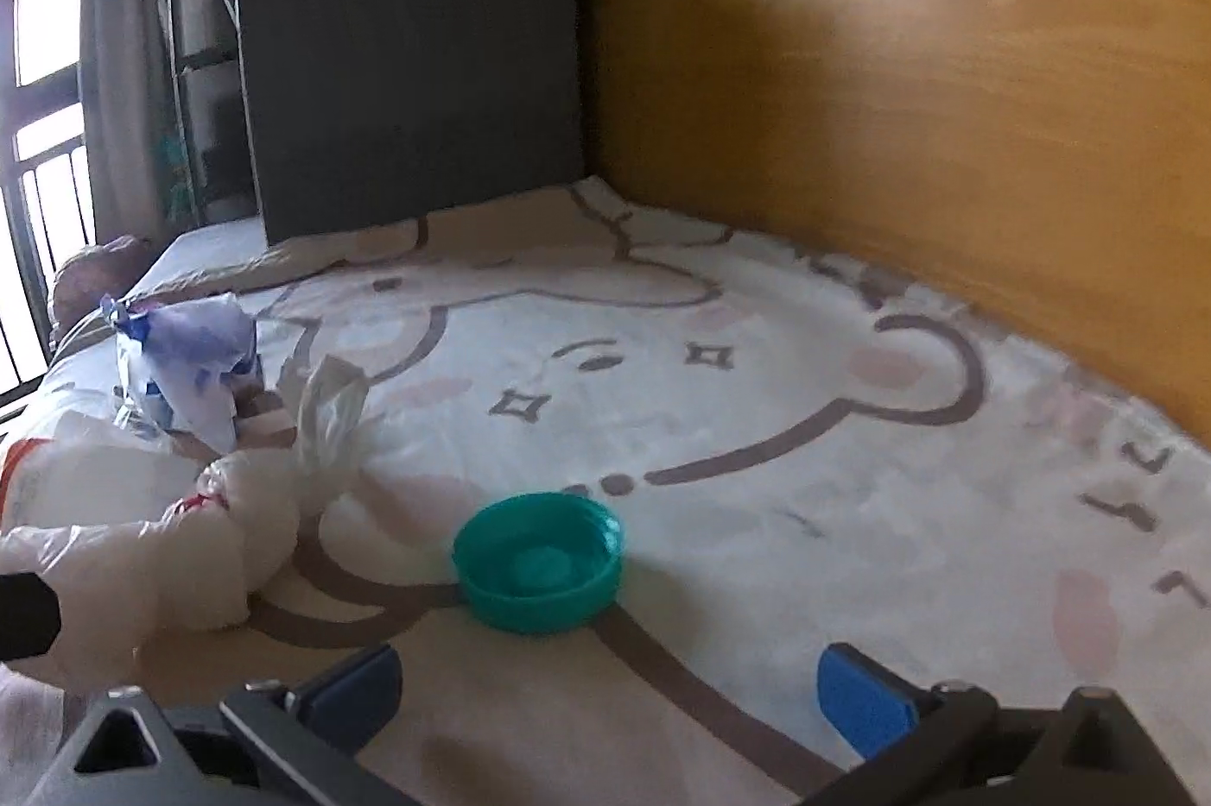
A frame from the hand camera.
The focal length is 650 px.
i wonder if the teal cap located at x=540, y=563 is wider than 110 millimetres No
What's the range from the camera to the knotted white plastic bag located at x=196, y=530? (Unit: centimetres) It's 16 centimetres away.
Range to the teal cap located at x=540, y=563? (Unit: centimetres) The camera is 19 centimetres from the teal cap located at x=540, y=563.
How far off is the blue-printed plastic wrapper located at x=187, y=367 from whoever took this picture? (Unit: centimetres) That's 20 centimetres.
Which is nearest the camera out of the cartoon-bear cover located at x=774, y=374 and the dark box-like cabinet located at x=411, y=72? The nearer one is the cartoon-bear cover.
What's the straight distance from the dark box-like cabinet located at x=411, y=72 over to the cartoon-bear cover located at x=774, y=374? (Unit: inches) Around 19 inches.
